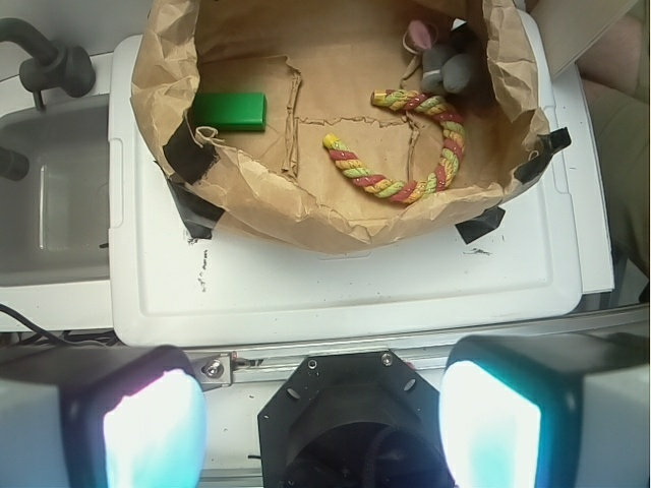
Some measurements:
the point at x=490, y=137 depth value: 0.281 meters.
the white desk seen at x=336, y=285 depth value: 0.287 meters.
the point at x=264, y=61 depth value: 0.300 meters.
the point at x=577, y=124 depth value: 0.294 meters.
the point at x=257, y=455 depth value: 0.289 meters.
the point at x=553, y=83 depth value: 0.299 meters.
